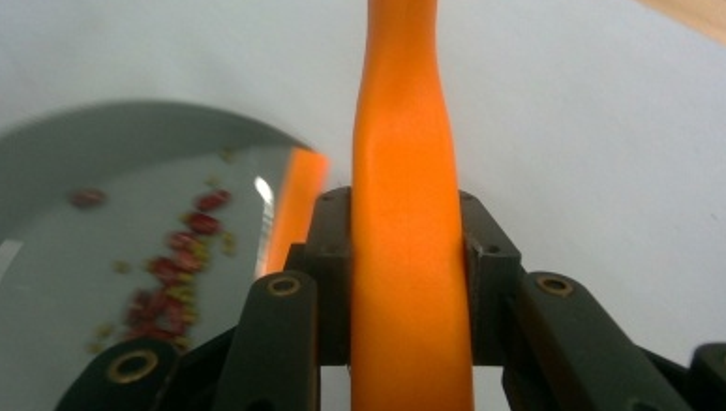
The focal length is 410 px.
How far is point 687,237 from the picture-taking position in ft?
0.59

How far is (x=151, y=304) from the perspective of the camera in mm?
173

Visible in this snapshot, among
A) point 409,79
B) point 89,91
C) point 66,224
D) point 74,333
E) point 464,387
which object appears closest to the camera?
point 464,387

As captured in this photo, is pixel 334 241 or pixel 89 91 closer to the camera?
pixel 334 241

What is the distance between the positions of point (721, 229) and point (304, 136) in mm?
194

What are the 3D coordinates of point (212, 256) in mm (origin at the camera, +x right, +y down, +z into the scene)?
(-67, 23, 182)

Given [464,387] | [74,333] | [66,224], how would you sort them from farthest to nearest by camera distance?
[66,224], [74,333], [464,387]

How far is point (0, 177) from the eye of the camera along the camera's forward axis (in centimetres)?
17.8

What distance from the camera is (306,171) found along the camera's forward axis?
0.19 metres

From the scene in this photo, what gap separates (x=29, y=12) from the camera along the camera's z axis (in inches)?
9.98

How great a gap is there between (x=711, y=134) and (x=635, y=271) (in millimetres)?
88

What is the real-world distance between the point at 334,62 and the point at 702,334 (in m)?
0.21

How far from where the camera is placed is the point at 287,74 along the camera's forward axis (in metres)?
0.23

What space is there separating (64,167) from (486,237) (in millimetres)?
201

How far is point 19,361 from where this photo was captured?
0.17m

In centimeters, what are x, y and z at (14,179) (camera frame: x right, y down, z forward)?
(-15.9, -1.2, 18.1)

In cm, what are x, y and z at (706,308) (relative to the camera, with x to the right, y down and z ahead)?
(13.8, 4.2, 16.6)

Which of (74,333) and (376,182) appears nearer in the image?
(376,182)

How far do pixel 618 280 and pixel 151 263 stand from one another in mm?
202

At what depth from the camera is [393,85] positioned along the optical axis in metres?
0.10

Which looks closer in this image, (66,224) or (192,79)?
(66,224)

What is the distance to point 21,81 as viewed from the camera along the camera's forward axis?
0.23 meters

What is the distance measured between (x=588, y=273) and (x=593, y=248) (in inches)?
0.47
